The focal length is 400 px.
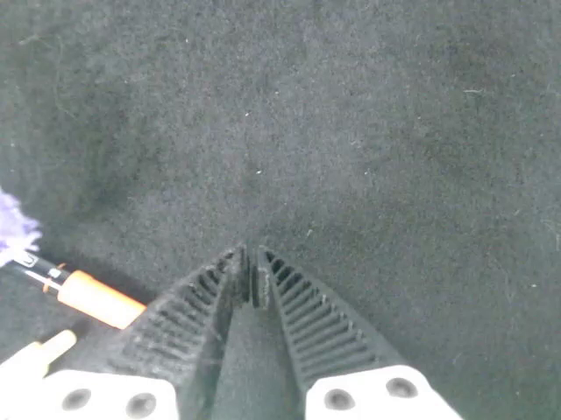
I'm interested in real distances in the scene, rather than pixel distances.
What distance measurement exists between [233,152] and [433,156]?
0.07m

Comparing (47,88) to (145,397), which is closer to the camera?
(145,397)

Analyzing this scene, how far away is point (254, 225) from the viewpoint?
0.14m

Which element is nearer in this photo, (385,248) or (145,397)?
(145,397)

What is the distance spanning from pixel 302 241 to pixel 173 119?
0.203 ft

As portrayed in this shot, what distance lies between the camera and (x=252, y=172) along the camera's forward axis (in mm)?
139

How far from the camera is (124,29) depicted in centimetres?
13.9

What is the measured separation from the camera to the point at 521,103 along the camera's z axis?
149 mm

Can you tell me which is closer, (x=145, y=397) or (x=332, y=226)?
(x=145, y=397)

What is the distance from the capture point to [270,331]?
137 mm

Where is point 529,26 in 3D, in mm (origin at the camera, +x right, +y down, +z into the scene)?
(97, -68, 151)

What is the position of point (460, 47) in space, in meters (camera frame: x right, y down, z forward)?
(0.069, -0.058, 0.148)

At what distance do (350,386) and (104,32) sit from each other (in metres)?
0.13

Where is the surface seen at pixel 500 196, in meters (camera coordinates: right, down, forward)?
(0.082, -0.003, 0.146)

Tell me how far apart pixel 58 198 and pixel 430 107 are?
0.13m

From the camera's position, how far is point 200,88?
140 mm

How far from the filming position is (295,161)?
5.55 inches

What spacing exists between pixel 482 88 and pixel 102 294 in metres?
0.15

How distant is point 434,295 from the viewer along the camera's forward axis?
0.466 ft

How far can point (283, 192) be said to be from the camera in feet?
0.46

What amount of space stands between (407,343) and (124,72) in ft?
0.45
